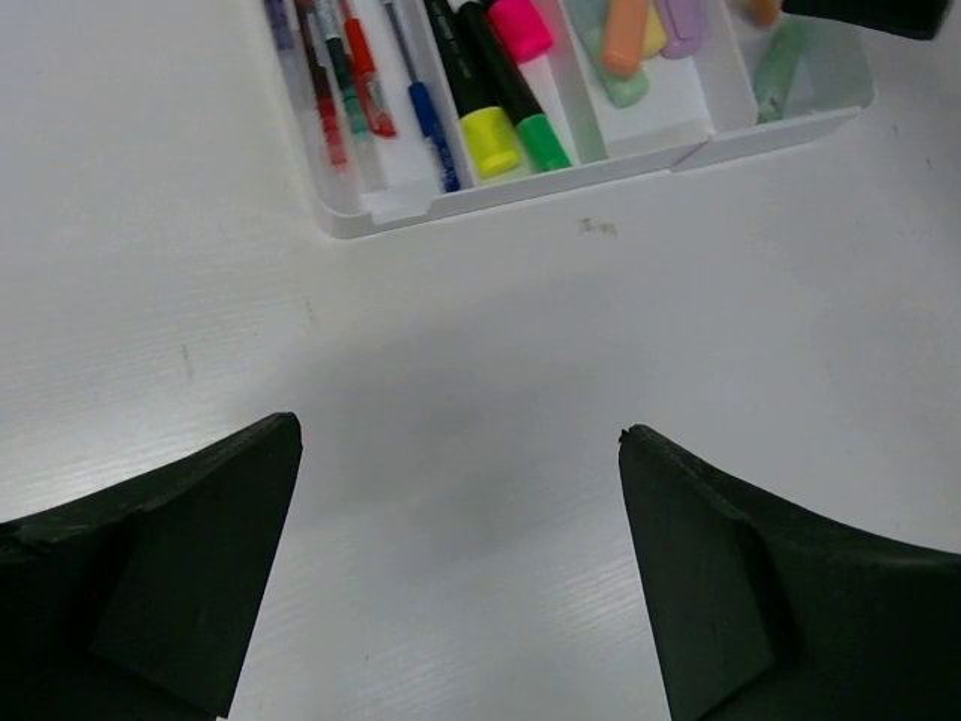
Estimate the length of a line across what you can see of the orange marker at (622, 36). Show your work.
Real span ≈ 2.2 cm
Edges: (605, 34), (643, 40)
Span in the image = sqrt((643 - 605)^2 + (40 - 34)^2) = 38 px
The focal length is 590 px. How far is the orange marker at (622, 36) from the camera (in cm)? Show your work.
Depth = focal length * real span / span in the image = 590 * 2.2 / 38 = 34.2 cm
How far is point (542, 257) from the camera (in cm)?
34.5
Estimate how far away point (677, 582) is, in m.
0.10
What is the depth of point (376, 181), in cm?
31.8
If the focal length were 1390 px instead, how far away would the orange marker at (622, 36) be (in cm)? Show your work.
Depth = focal length * real span / span in the image = 1390 * 2.2 / 38 = 80.5 cm
